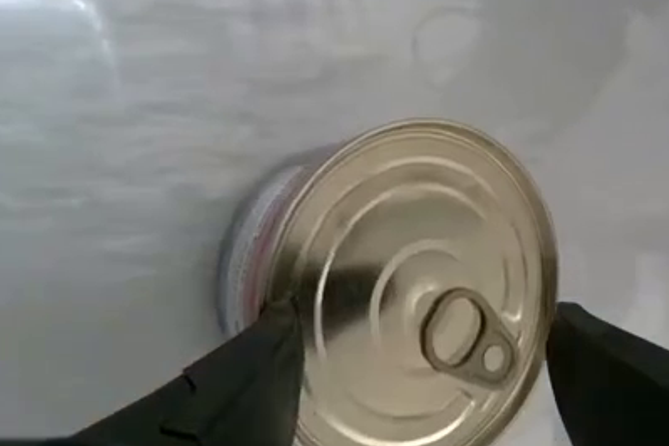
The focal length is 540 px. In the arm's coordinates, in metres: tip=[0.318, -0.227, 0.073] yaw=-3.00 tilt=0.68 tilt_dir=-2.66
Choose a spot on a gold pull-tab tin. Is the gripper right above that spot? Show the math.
Gold pull-tab tin: at (408, 300)
Spot straight below the gripper: (397, 323)
Offset right in the image ≈ 0.003 m
Offset up in the image ≈ 0.004 m
Image right, in the arm's axes = (cos(yaw), sin(yaw)) = (cos(-3.00), sin(-3.00)) = (-0.990, -0.141)
Image up, in the arm's axes = (-sin(yaw), cos(yaw)) = (0.141, -0.990)
Move = offset right · image right + offset up · image up = 0.003 · (-0.990, -0.141) + 0.004 · (0.141, -0.990) = (-0.002, -0.004) m
New position = tip + move = (0.318, -0.227) + (-0.002, -0.004) = (0.316, -0.231) m
Length of the move = √((-0.002)² + (-0.004)²) = 0.004 m
Lined up (within 0.02 m)? 0.004 < 0.02, so yes
